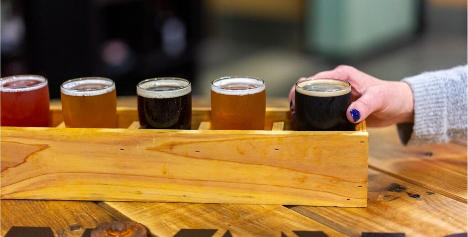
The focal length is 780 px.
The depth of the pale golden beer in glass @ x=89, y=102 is 86.4 cm.
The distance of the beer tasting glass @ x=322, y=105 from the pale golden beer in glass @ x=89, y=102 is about 25.6 cm.
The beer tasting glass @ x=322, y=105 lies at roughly 82.3 cm from the camera.
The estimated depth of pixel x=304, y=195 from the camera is 82.6 cm.
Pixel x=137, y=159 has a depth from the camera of 83.4 cm.
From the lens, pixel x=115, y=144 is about 83.1 cm away.
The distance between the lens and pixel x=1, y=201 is 85.6 cm.
